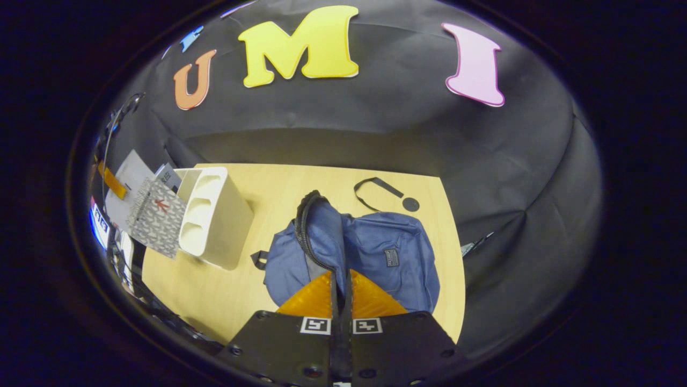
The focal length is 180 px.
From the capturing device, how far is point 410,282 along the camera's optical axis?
1.081 feet

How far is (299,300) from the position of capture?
9.4 cm

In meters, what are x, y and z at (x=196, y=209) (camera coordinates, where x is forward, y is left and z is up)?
(0.333, 0.361, 0.003)

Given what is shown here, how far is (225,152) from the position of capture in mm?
646

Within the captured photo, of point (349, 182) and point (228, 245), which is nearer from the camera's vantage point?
point (228, 245)

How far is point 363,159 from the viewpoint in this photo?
1.888 ft

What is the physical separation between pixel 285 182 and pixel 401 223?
1.370 feet

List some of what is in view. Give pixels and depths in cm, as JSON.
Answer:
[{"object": "black strap", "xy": [388, 188], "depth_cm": 56.5}, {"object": "schoolbag", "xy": [375, 252], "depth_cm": 39.2}]

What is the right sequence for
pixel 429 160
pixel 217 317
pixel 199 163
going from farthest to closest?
pixel 199 163 > pixel 429 160 > pixel 217 317

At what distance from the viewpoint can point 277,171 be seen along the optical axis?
64.4 cm

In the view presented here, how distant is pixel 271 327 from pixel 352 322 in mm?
39

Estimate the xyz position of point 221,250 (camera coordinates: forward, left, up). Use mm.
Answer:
(331, 275, -104)

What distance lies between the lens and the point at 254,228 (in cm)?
47.5

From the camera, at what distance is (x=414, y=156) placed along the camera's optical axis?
514mm

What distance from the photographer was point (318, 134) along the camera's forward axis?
502 millimetres

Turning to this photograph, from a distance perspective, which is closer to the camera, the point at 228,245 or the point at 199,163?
the point at 228,245

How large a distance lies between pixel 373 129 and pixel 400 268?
41.8 cm

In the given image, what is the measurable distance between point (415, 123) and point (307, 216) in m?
0.434
